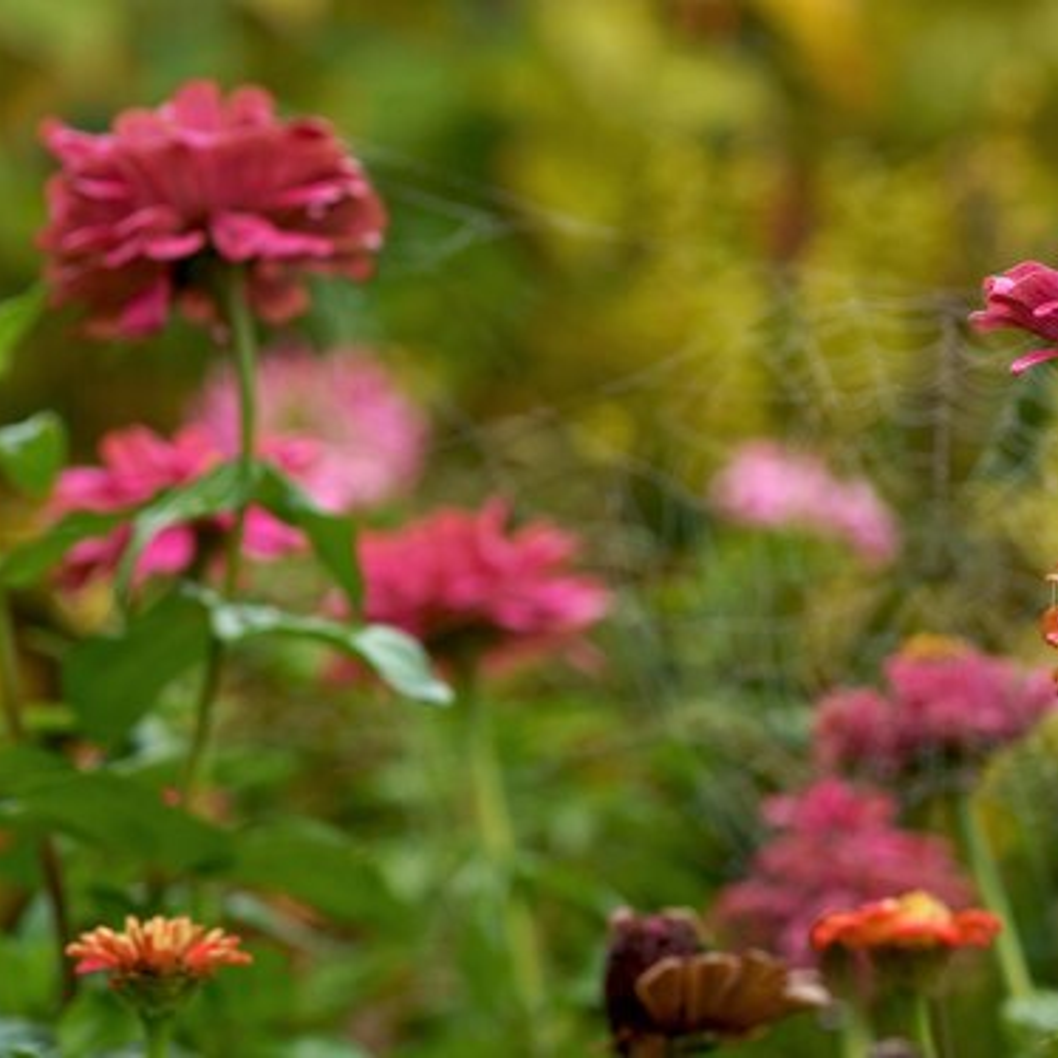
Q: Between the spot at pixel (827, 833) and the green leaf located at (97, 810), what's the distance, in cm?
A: 24.0 cm
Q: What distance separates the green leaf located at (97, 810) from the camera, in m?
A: 0.768 m
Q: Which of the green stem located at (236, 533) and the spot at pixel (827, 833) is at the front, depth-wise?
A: the green stem located at (236, 533)
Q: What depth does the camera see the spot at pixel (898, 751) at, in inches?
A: 35.5 in
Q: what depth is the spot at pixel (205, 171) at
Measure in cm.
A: 77.6 cm
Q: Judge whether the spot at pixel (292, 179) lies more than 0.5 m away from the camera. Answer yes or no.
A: yes
